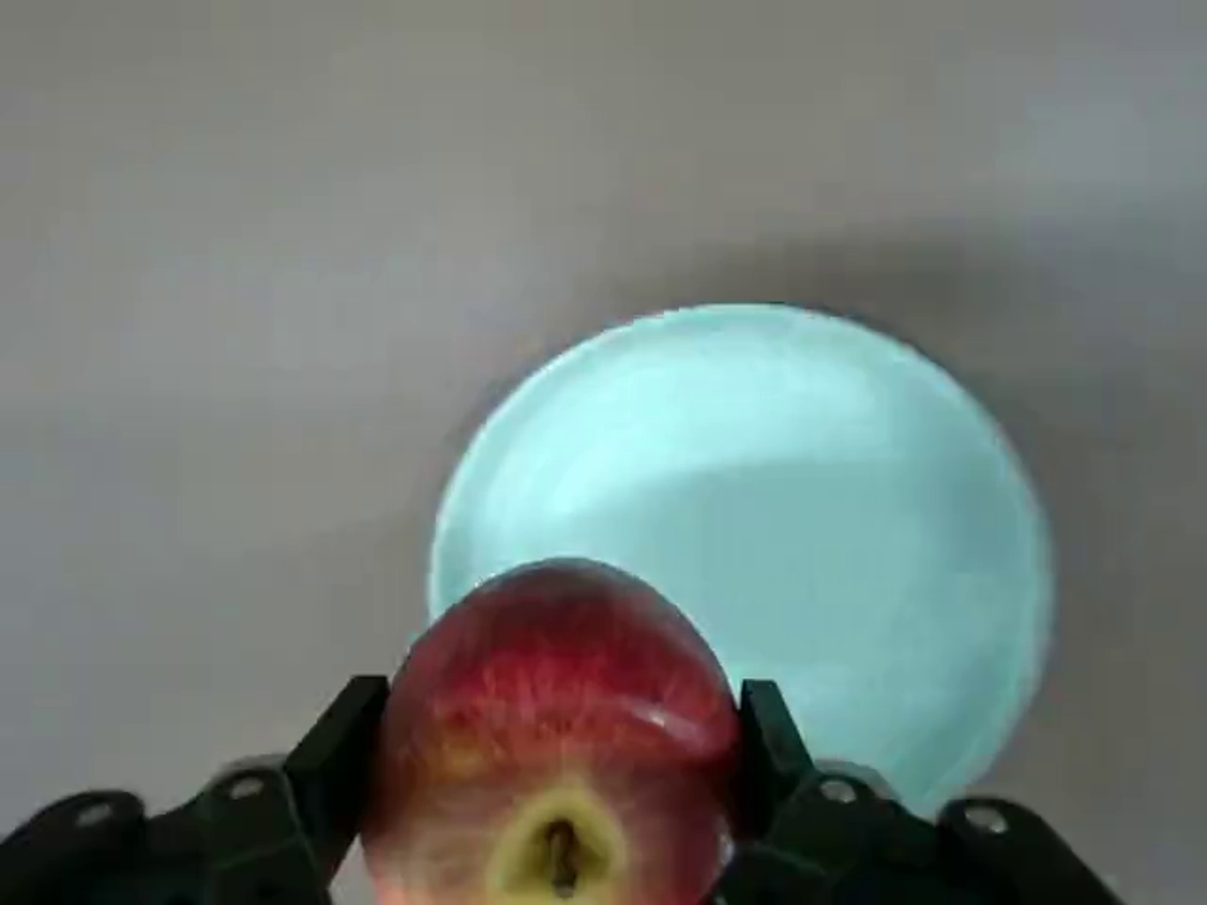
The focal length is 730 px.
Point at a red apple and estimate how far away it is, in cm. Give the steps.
Location: (557, 745)
Opposite edges: (381, 733), (738, 733)
Apparent span = 738 - 381 = 357 px
Real span: about 6.1 cm
Distance = focal length * real span / apparent span = 730 * 6.1 / 357 = 12.5 cm
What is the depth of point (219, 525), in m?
0.275
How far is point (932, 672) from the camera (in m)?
0.251
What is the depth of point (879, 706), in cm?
25.8
